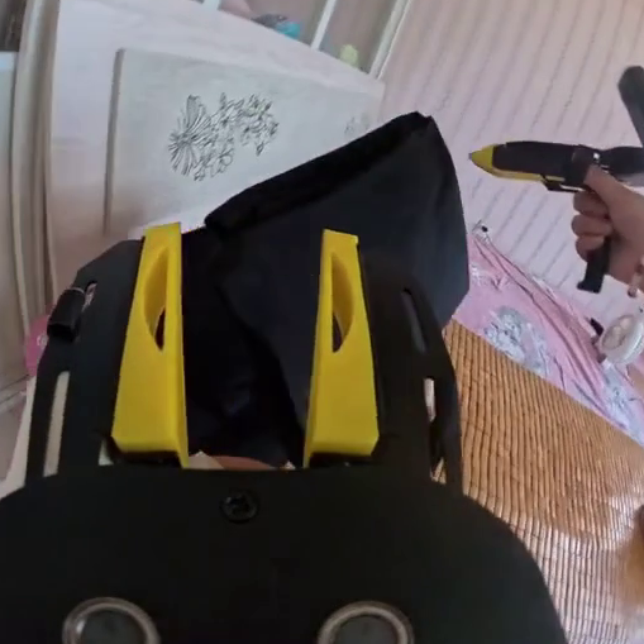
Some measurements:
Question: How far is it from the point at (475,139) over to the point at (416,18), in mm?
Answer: 941 millimetres

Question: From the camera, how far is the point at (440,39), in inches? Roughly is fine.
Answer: 73 inches

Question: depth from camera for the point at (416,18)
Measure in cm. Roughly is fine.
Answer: 183 centimetres

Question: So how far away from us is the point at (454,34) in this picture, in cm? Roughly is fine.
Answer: 181 centimetres

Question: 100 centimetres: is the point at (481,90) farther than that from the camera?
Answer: Yes

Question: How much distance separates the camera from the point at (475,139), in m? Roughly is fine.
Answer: 2.11 metres

